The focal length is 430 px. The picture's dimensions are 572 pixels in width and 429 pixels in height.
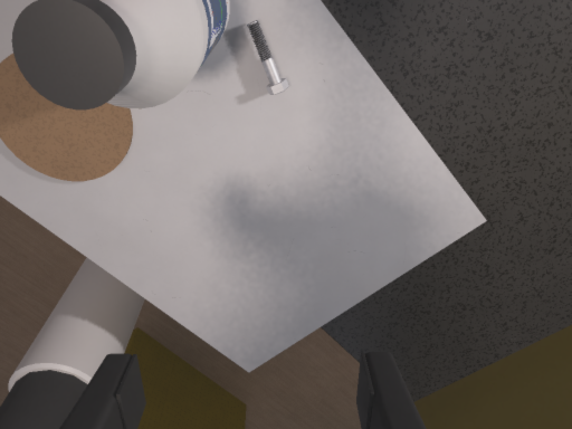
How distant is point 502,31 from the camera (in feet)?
0.91

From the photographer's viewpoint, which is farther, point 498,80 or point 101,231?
point 101,231

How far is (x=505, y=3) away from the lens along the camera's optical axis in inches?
10.57

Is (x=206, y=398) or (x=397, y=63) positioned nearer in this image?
(x=397, y=63)

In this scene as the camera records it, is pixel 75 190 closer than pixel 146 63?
No

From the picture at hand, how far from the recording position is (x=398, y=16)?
27.1 centimetres

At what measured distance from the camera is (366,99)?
29.7cm

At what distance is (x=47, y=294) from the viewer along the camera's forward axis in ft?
5.20

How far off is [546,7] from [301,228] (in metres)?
0.22

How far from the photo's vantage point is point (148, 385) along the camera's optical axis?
1.55 metres

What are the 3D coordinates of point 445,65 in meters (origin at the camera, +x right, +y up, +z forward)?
(0.106, 0.099, 0.287)

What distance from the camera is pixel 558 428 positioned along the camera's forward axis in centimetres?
38.5

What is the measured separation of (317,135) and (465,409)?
1.113 feet

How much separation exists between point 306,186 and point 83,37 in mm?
225

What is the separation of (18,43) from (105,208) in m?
0.23

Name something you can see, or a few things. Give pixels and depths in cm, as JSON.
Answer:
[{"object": "bolt", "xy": [267, 60], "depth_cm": 27.3}, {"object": "coaster", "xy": [60, 131], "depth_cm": 29.9}, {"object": "bottle", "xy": [102, 49], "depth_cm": 12.0}]

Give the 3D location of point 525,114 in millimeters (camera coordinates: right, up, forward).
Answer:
(169, 71, 305)

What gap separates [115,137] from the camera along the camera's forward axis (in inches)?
11.90
